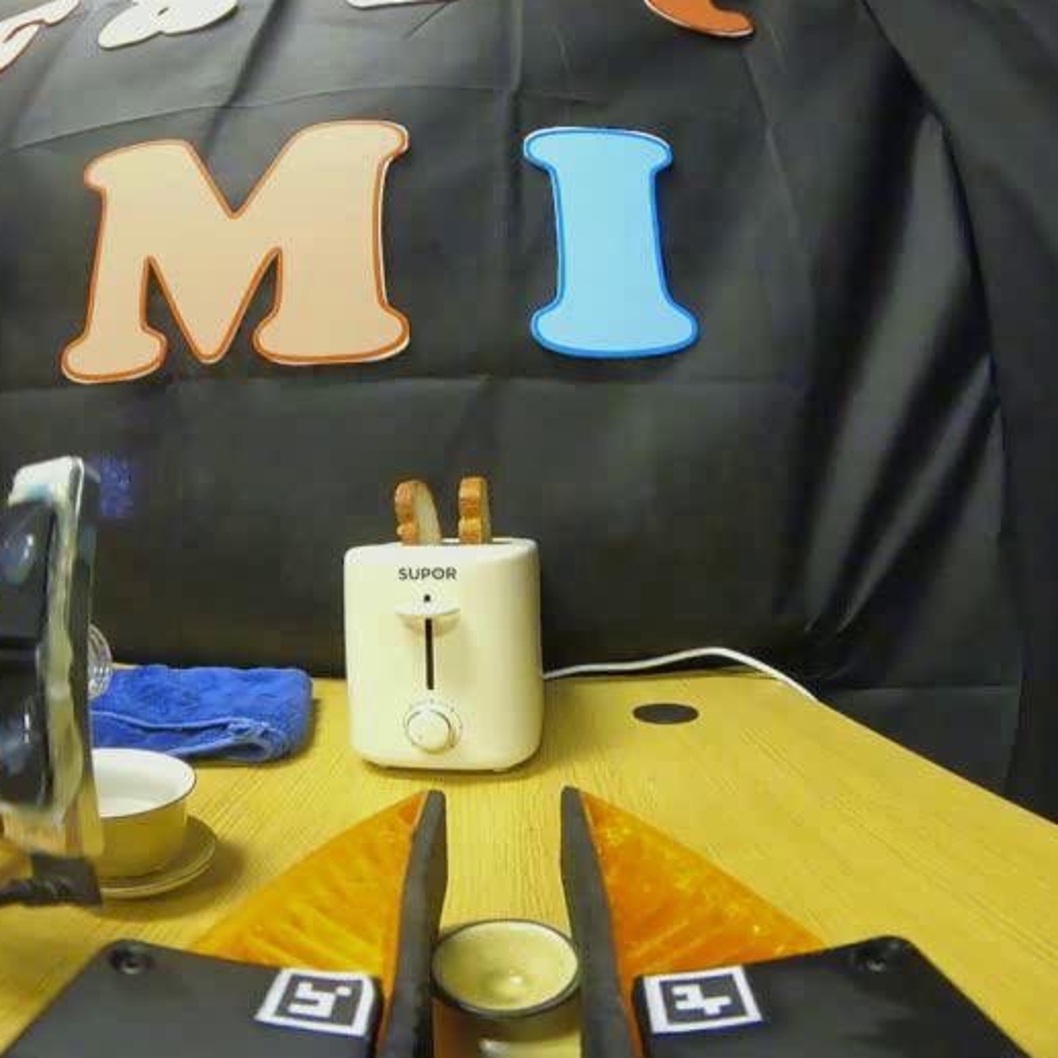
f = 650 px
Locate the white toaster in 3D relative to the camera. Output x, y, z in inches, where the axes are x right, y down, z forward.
(-1.6, 2.2, 15.3)
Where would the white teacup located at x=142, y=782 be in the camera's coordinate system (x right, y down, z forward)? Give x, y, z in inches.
(-6.7, 5.5, 9.6)
